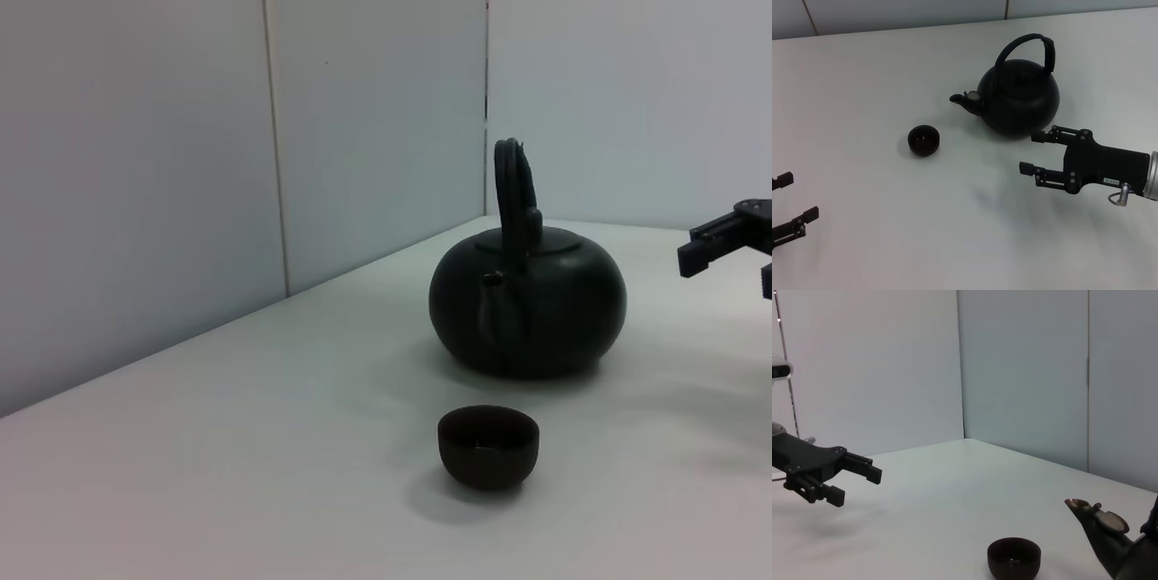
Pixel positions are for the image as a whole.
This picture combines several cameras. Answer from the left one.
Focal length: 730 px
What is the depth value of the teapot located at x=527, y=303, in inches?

That's 17.9 inches.

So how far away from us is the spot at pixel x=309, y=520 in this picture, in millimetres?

Its depth is about 354 millimetres.

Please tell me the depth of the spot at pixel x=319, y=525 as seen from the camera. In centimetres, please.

The camera is 35.0 centimetres from the spot at pixel x=319, y=525.

